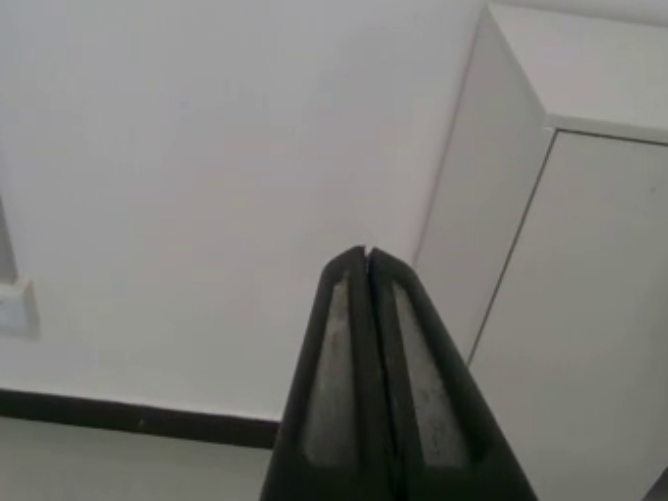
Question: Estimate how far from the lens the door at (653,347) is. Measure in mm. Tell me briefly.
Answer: The z-distance from the camera to the door at (653,347) is 512 millimetres.

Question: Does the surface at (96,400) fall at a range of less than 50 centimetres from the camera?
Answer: no

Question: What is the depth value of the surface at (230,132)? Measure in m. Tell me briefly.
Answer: The camera is separated from the surface at (230,132) by 0.702 metres.

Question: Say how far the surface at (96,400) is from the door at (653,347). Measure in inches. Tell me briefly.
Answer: From the surface at (96,400) to the door at (653,347) it is 30.5 inches.

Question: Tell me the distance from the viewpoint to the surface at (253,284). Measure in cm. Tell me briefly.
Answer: The distance from the camera to the surface at (253,284) is 82.2 centimetres.

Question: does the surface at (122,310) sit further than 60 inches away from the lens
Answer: no

